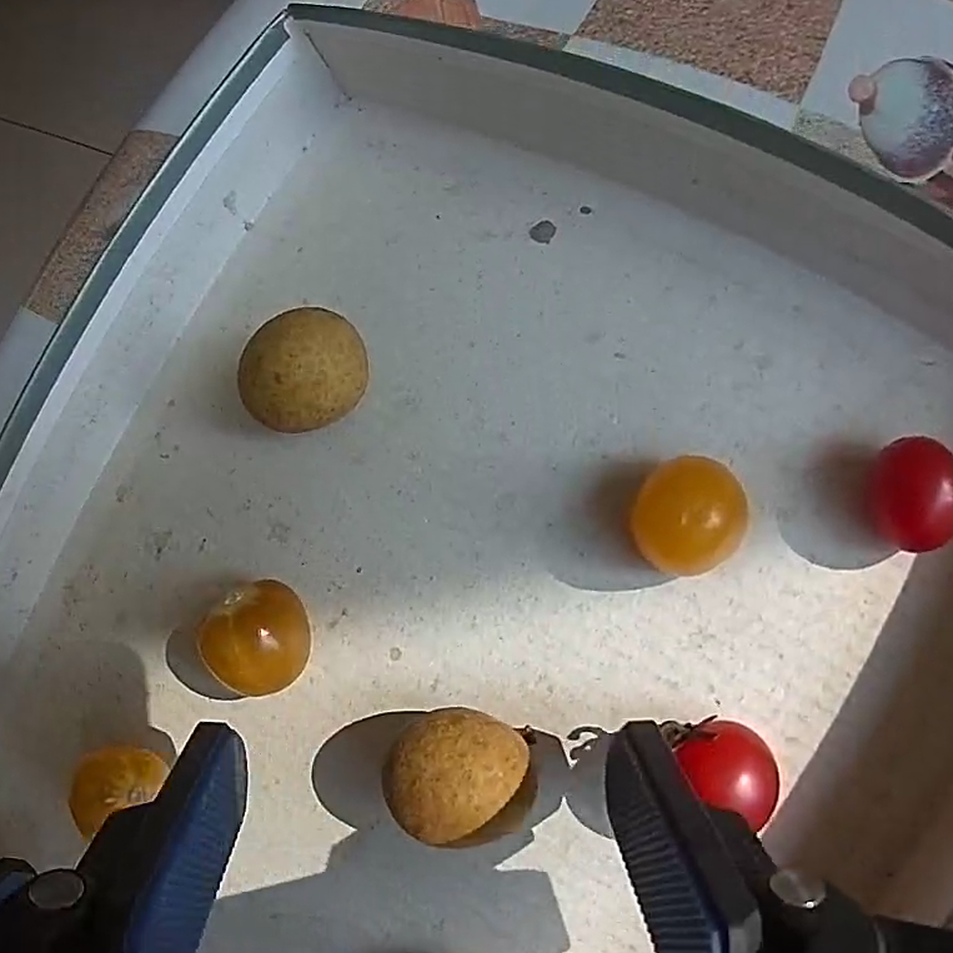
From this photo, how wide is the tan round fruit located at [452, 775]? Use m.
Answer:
0.022
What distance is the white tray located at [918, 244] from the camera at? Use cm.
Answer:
10.7
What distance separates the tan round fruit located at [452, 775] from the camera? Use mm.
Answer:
122
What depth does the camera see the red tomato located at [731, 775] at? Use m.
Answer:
0.113
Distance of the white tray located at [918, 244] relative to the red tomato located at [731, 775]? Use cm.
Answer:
9.8
